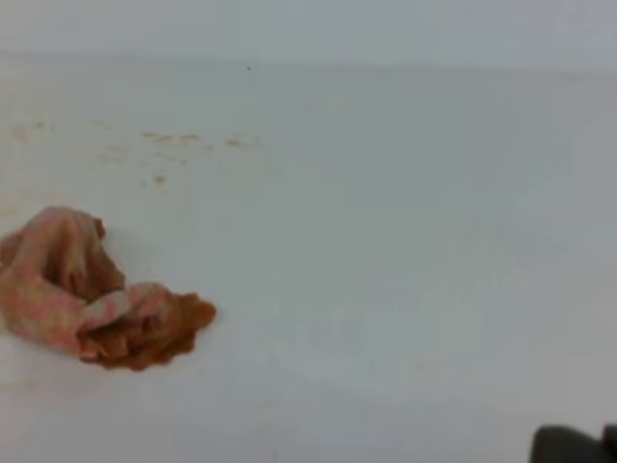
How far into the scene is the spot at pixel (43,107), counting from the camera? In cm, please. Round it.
54 centimetres
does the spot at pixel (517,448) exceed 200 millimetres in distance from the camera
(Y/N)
Y
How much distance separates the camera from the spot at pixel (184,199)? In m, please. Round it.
0.47 metres
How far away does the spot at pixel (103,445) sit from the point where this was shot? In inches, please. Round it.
13 inches
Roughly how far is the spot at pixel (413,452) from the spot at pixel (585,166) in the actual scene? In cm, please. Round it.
25 centimetres
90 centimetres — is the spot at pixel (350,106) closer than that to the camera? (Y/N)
Y
